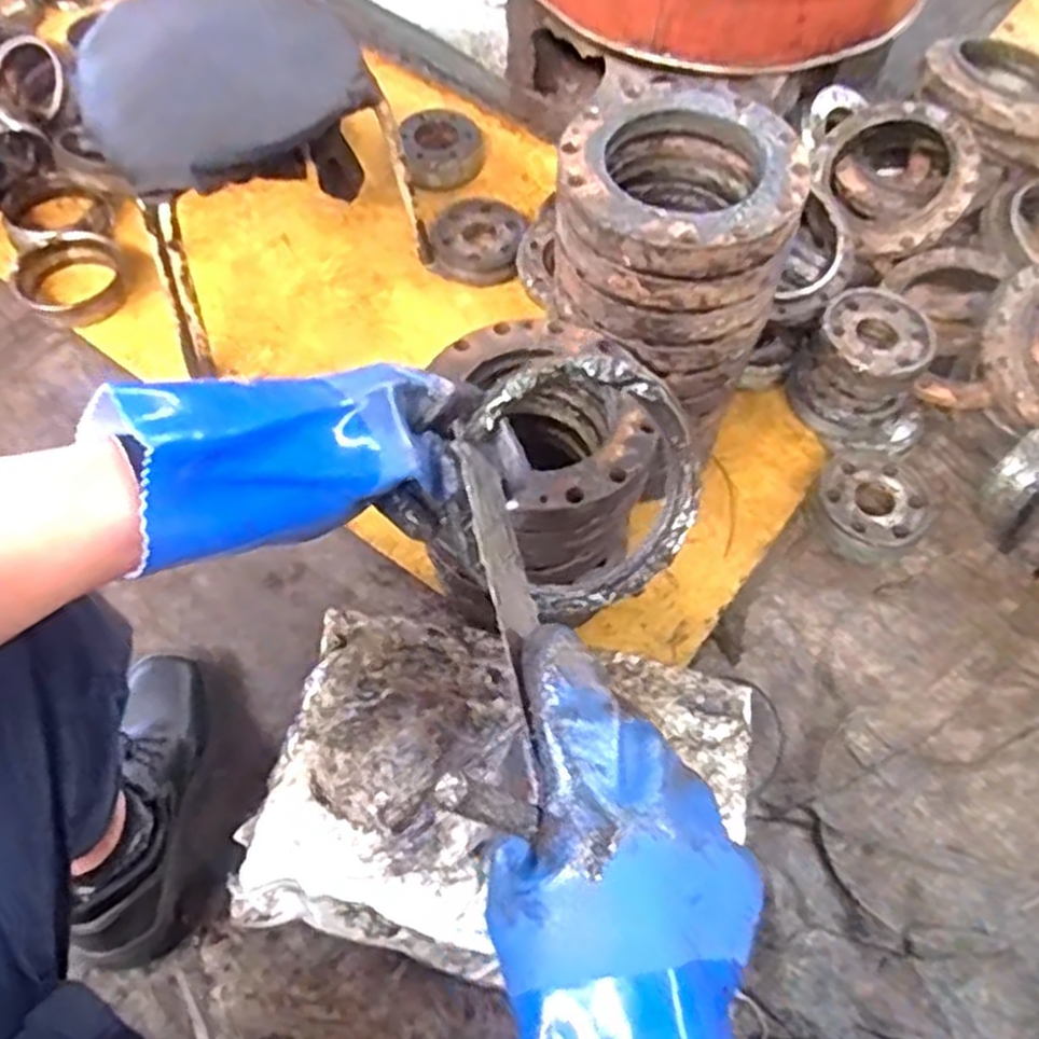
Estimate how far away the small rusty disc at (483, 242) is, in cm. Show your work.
Edge pixels: (427, 228), (525, 228)
Actual size ≈ 12.8 cm
Size in the image = 525 − 427 = 98 px
Focal length ≈ 860 px
Depth = focal length × actual size ÷ size in the image = 860 × 12.8 ÷ 98 = 112.3 cm
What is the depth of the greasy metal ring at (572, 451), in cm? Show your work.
Edge pixels: (563, 329), (563, 624)
Actual size ≈ 17.5 cm
Size in the image = 624 − 329 = 295 px
Depth = focal length × actual size ÷ size in the image = 860 × 17.5 ÷ 295 = 51.0 cm
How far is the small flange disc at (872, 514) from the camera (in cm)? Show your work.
Edge pixels: (813, 508), (932, 508)
Actual size ≈ 13.2 cm
Size in the image = 932 − 813 = 119 px
Depth = focal length × actual size ÷ size in the image = 860 × 13.2 ÷ 119 = 95.4 cm
